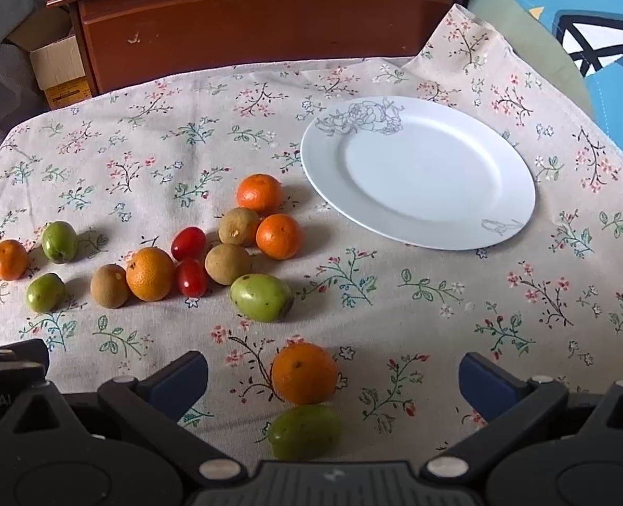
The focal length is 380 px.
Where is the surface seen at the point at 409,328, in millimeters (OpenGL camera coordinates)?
(61, -47, -231)

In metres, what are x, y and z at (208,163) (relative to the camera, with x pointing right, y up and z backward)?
(-0.091, 0.079, -0.327)

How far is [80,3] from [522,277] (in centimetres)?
51.5

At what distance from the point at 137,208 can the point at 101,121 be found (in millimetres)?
168

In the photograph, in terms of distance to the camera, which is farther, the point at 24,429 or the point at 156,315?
the point at 156,315

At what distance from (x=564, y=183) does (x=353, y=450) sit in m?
0.280

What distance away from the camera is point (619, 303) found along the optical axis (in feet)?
0.780

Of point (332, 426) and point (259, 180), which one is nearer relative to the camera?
point (332, 426)

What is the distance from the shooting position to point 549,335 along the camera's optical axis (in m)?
0.224

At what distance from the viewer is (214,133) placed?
1.157 ft

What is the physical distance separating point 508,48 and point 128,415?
0.425 meters

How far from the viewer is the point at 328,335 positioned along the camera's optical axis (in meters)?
0.228

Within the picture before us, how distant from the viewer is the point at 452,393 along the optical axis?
0.203 m

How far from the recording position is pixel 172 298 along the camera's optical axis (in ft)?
0.783

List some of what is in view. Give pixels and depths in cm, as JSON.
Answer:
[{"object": "white plate", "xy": [419, 170], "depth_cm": 32.2}, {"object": "brown wooden cabinet", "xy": [266, 9], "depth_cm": 36.5}, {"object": "green fruit", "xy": [305, 430], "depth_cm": 17.2}]

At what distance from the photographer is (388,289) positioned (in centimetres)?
25.0

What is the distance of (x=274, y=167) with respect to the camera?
0.323 meters

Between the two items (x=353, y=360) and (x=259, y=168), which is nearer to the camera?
(x=353, y=360)
